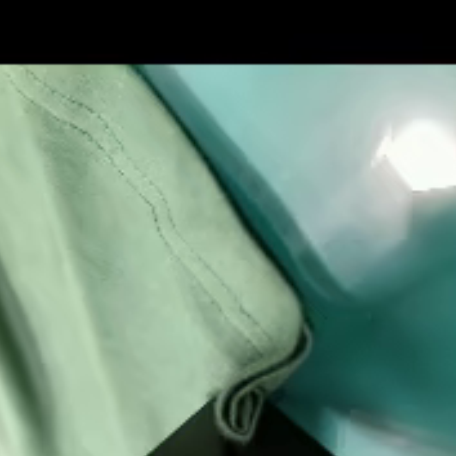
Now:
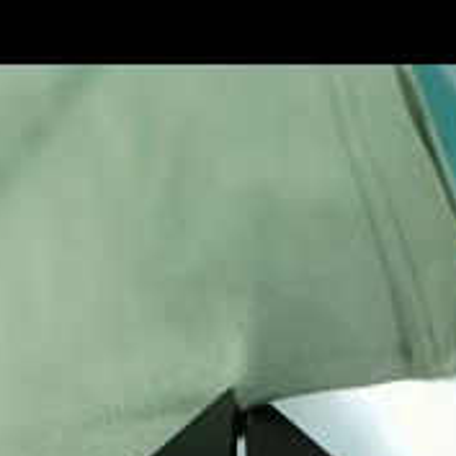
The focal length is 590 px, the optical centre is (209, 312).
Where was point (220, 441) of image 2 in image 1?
on the gripper
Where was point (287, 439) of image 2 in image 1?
on the gripper
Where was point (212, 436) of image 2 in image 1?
on the gripper
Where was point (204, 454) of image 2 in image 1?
on the gripper
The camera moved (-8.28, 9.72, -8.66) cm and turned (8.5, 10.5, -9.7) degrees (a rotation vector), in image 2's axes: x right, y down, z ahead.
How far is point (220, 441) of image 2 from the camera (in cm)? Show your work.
Match in image 1: it moves with the camera, so can't triangulate
Depth ≈ 13.0 cm
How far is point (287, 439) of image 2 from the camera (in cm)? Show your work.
Match in image 1: it moves with the camera, so can't triangulate
Depth ≈ 13.0 cm
